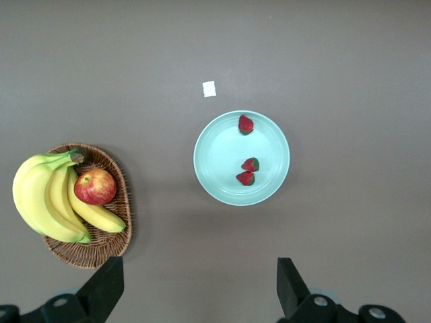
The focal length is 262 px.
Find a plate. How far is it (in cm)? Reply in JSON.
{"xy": [222, 155], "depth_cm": 55.5}
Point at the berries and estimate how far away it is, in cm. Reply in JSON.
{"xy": [245, 123], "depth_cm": 53.1}
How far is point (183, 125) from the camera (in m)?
0.554
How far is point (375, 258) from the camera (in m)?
0.582
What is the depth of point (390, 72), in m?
0.527
